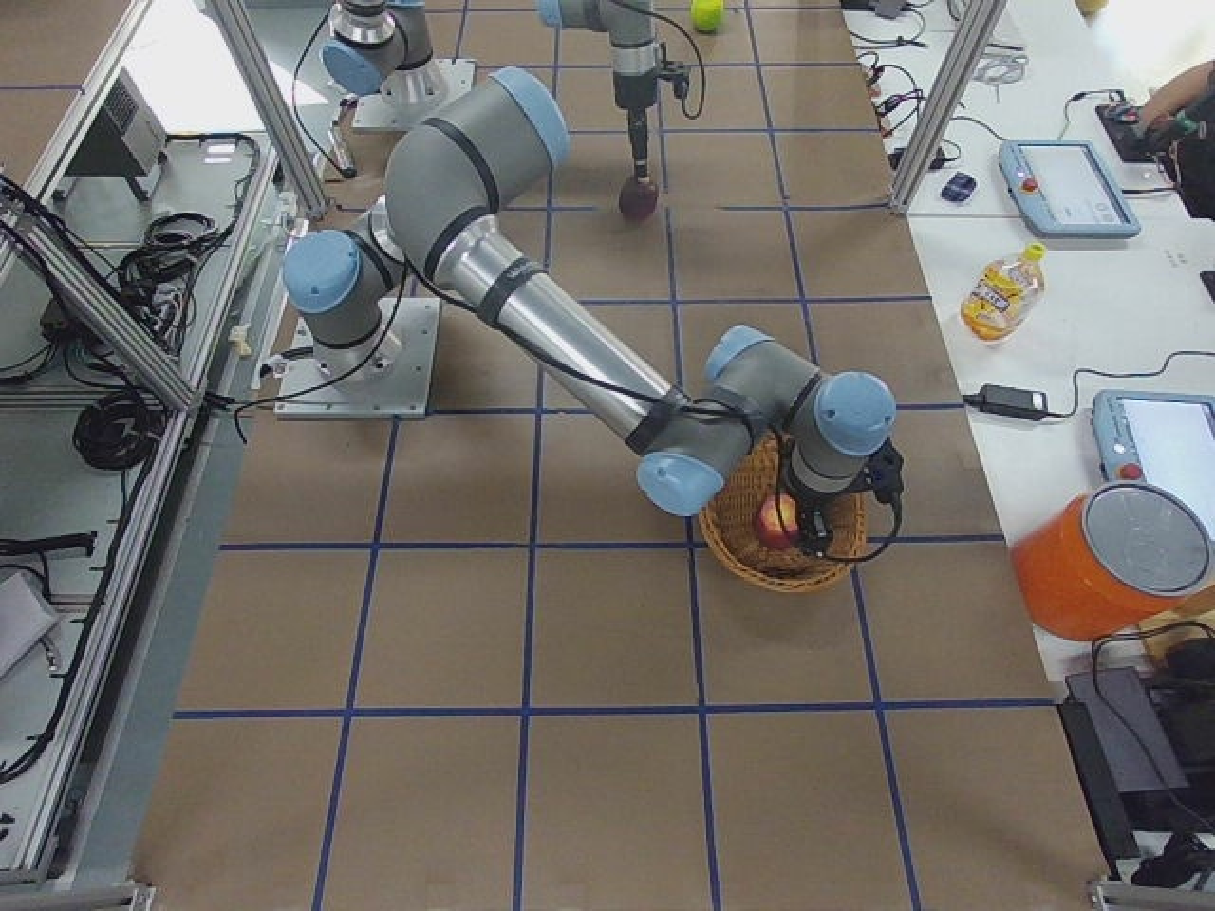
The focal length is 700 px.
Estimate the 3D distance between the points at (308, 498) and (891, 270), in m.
1.120
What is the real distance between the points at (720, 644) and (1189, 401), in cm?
96.2
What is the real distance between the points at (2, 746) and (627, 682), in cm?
150.8
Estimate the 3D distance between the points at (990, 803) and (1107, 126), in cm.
159.2
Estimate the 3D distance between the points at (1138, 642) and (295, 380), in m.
1.400
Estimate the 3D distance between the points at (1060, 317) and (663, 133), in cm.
89.3
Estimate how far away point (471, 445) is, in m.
1.154
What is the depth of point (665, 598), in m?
1.025
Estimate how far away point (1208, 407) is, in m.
1.222
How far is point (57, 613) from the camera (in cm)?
166.9
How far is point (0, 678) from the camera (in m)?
1.591
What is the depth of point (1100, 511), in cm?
94.4
